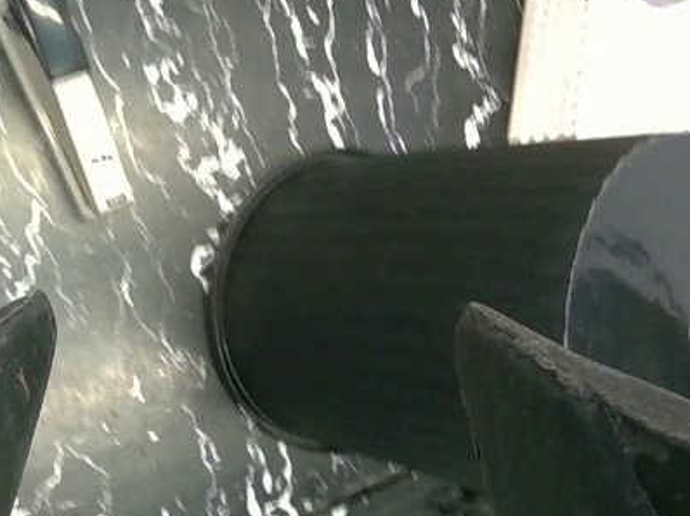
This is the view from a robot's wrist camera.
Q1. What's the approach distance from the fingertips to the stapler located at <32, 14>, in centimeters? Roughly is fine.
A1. 25 cm

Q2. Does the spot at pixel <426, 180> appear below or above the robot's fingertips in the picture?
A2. above

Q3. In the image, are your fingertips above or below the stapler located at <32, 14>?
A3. below

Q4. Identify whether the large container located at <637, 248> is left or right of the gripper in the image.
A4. right

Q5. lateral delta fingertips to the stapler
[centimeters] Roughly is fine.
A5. 13 cm left

